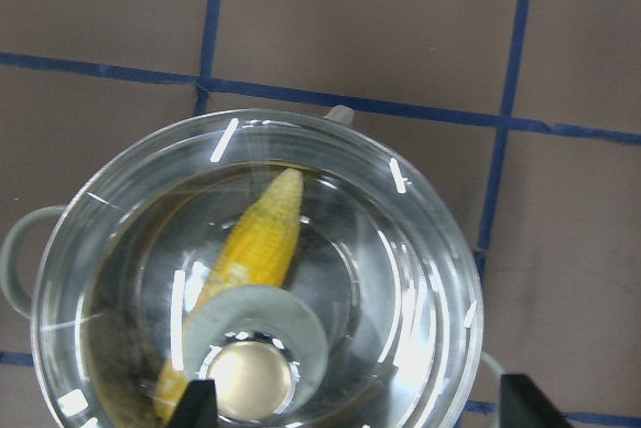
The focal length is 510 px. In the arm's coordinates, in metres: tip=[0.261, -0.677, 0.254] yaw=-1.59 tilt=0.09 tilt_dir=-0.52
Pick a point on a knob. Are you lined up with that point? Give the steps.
Knob: at (247, 380)
Going straight down, the gripper lands at: (324, 279)
Offset right in the picture ≈ -0.040 m
Offset up in the picture ≈ -0.016 m
Picture right, in the arm's axes = (cos(yaw), sin(yaw)) = (cos(-1.59), sin(-1.59)) = (-0.019, -1.000)
Picture up, in the arm's axes = (-sin(yaw), cos(yaw)) = (1.000, -0.019)
Move = offset right × picture right + offset up × picture up = -0.040 × (-0.019, -1.000) + (-0.016) × (1.000, -0.019) = (-0.015, 0.040) m
Goal = tip + move = (0.261, -0.677) + (-0.015, 0.040) = (0.246, -0.637) m
Distance to move = √((-0.015)² + 0.040²) = 0.043 m
Lined up (within 0.02 m)? 0.043 ≥ 0.02, so no
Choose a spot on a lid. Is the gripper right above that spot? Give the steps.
Lid: at (403, 271)
Going straight down, the gripper lands at: (324, 279)
Offset right in the picture ≈ 0.051 m
Offset up in the picture ≈ 0.011 m
Picture right, in the arm's axes = (cos(yaw), sin(yaw)) = (cos(-1.59), sin(-1.59)) = (-0.019, -1.000)
Picture up, in the arm's axes = (-sin(yaw), cos(yaw)) = (1.000, -0.019)
Move = offset right × picture right + offset up × picture up = 0.051 × (-0.019, -1.000) + 0.011 × (1.000, -0.019) = (0.010, -0.051) m
Goal = tip + move = (0.261, -0.677) + (0.010, -0.051) = (0.271, -0.728) m
Distance to move = √(0.010² + (-0.051)²) = 0.052 m
Lined up (within 0.02 m)? 0.052 ≥ 0.02, so no
